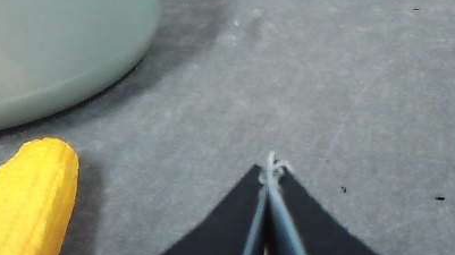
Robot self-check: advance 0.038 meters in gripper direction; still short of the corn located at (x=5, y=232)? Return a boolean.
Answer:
True
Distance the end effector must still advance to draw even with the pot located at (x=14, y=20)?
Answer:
0.160 meters.
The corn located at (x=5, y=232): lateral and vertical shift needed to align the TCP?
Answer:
Left: 0.117 meters, down: 0.072 meters.
